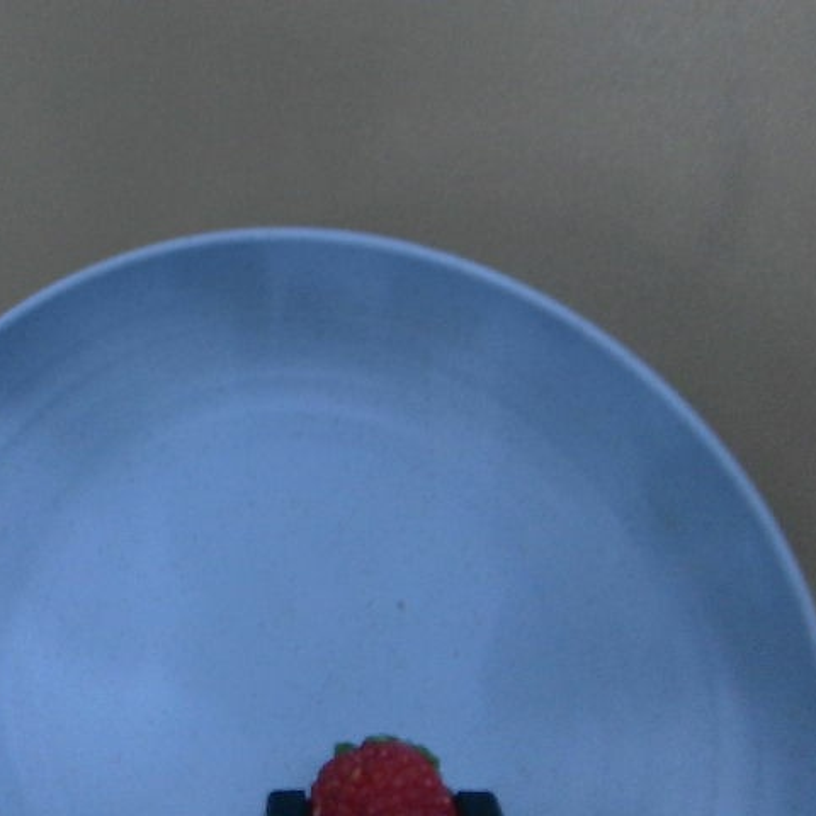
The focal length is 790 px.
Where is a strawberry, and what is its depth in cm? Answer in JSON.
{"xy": [385, 774], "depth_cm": 13.3}
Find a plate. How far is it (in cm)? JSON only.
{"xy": [260, 497], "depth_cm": 19.1}
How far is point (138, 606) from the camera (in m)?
0.196
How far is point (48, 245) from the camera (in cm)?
20.5
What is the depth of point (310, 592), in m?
0.188
